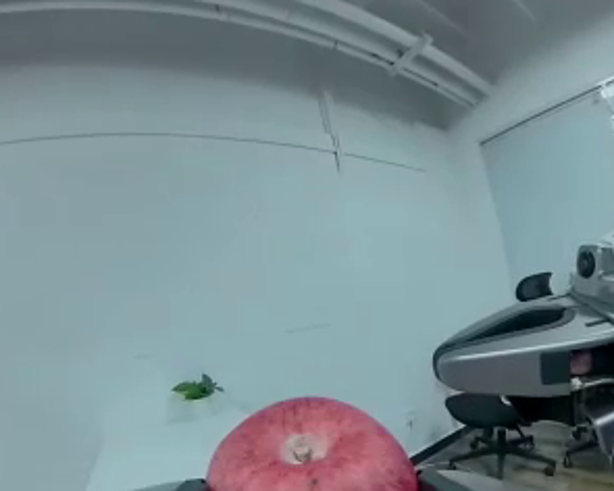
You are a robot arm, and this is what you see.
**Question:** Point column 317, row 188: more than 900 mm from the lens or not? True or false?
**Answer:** true

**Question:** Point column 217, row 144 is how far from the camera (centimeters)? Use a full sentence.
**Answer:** The range from the camera to point column 217, row 144 is 172.2 cm.

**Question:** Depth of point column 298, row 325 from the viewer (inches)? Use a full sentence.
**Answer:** The estimated depth of point column 298, row 325 from the camera is 63.9 in.

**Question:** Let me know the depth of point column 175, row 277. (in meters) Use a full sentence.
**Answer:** The distance from the camera to point column 175, row 277 is 1.394 m.

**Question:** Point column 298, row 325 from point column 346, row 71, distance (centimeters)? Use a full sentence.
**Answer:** The estimated distance from point column 346, row 71 to point column 298, row 325 is 205.0 cm.

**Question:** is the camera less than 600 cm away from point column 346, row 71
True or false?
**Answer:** true

